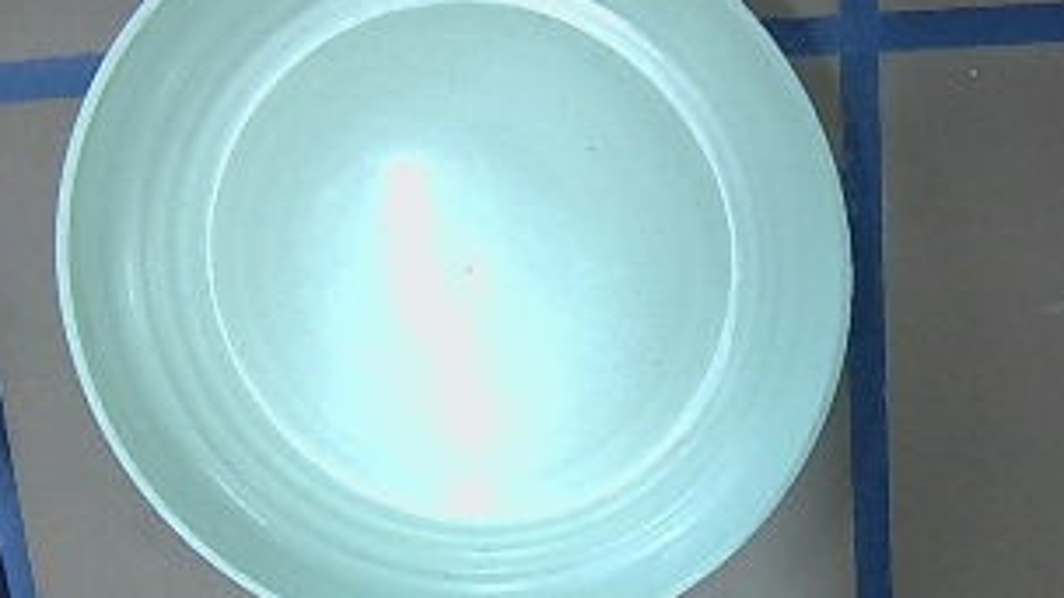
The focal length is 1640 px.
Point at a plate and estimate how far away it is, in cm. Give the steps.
Pixel: (460, 257)
Endpoints: (57, 262), (848, 262)
Apparent size = 848 − 57 = 791 px
Actual size ≈ 19.4 cm
Depth = focal length × actual size / apparent size = 1640 × 19.4 / 791 = 40.2 cm
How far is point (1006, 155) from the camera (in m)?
0.417
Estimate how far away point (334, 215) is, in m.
0.415
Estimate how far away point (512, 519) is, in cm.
43.4
